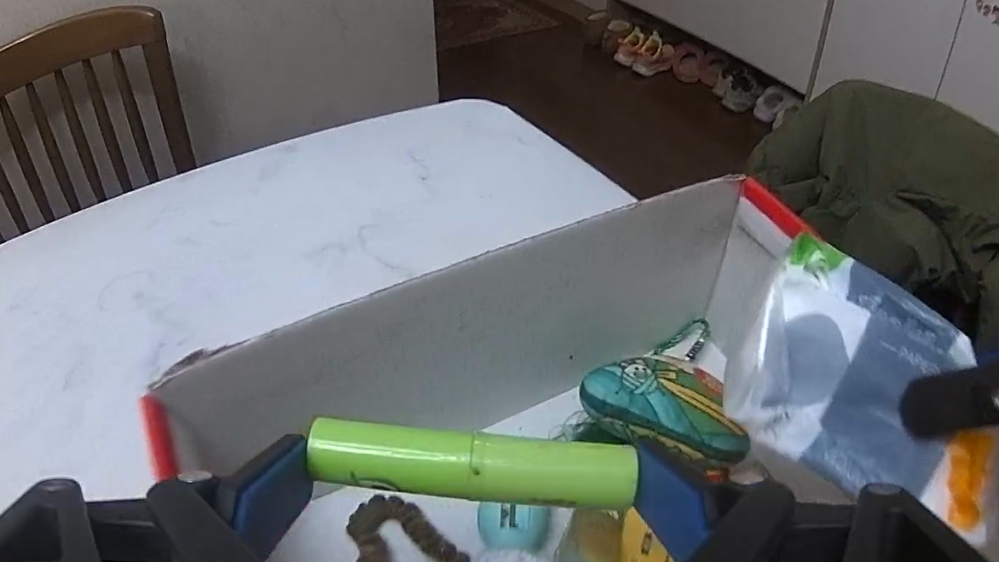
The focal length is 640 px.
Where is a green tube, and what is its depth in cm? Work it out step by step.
Position in the image: (354, 454)
Opposite edges: (468, 498), (474, 432)
Apparent span = sqrt((474 - 468)^2 + (498 - 432)^2) = 66 px
Physical span: about 1.6 cm
Depth = focal length * physical span / apparent span = 640 * 1.6 / 66 = 15.5 cm
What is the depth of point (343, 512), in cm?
27.9
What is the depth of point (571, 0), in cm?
258.8
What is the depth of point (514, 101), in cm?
205.9
